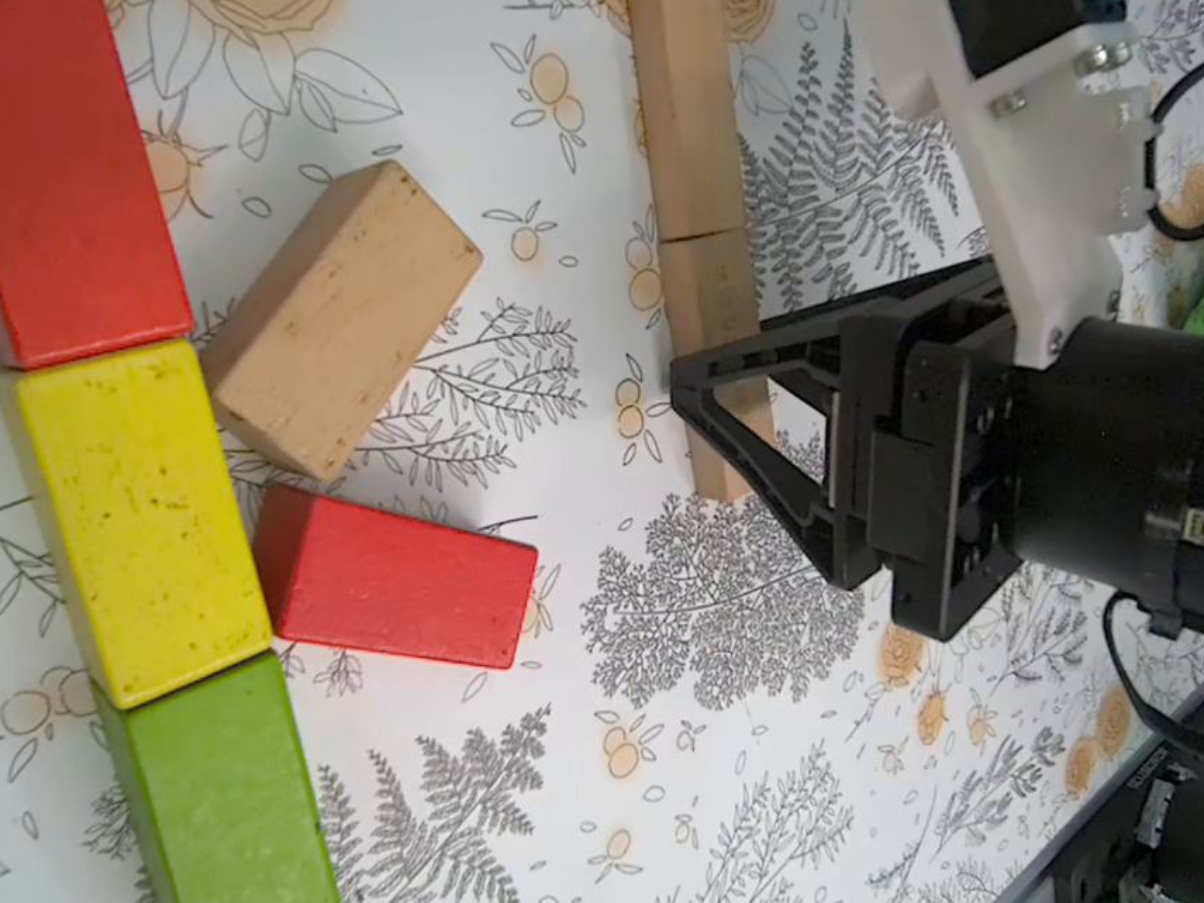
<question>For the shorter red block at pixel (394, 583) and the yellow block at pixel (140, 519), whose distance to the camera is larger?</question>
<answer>shorter red block</answer>
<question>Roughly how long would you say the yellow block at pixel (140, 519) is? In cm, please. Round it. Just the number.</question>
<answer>6</answer>
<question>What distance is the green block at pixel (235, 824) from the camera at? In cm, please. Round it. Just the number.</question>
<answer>19</answer>
